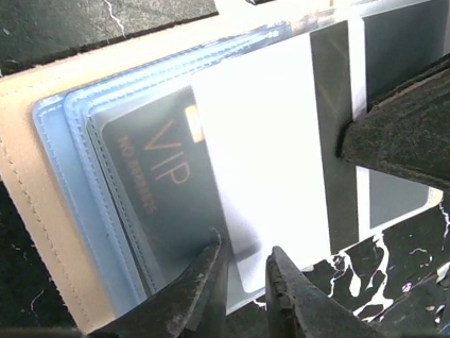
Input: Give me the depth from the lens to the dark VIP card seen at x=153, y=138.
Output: 122 mm
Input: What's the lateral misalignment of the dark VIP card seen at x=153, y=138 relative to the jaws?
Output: left by 23 mm
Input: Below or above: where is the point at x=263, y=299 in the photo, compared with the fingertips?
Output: below
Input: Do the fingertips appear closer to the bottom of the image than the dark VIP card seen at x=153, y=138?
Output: yes
